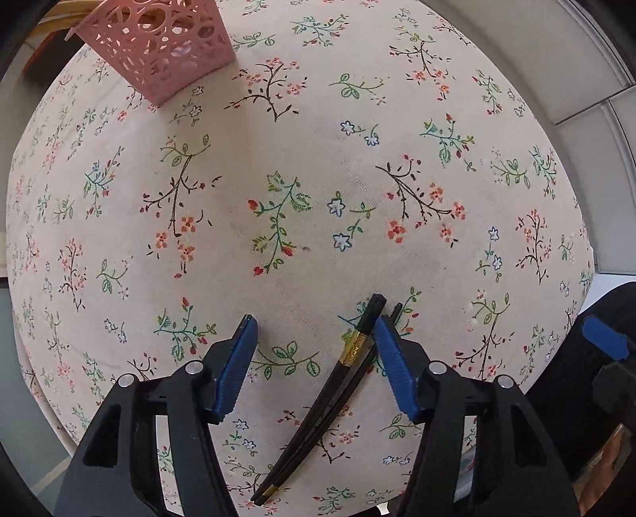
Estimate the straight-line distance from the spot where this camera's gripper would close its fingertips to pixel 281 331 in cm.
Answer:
2.0

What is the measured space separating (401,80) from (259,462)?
11.01 inches

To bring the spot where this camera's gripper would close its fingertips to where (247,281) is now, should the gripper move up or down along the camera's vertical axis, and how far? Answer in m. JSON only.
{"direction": "up", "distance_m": 0.024}

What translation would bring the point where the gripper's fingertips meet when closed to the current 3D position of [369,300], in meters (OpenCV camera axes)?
(0.027, -0.014, -0.005)

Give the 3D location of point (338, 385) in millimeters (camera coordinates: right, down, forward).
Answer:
(11, 70, 123)

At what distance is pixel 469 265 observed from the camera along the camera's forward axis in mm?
128

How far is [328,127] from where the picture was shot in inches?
4.88

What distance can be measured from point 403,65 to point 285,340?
0.197m

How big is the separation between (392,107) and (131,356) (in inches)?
9.19

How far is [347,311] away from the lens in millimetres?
125

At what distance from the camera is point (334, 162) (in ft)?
0.408

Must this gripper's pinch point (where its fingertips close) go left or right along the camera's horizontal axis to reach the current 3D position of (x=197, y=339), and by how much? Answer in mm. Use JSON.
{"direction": "left", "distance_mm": 68}

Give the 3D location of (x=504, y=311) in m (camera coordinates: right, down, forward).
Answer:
(0.127, 0.035, 0.129)

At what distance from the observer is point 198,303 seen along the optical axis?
122 mm

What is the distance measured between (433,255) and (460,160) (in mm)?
65

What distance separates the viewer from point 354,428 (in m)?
0.126

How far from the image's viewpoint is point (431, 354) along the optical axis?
127mm

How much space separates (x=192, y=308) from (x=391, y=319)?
10.9cm

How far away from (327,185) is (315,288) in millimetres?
54

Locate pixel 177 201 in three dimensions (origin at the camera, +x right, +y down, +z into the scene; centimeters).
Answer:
(-8.0, -3.4, 12.2)

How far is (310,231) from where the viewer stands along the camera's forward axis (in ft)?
0.408

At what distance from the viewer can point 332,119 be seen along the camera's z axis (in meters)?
0.124
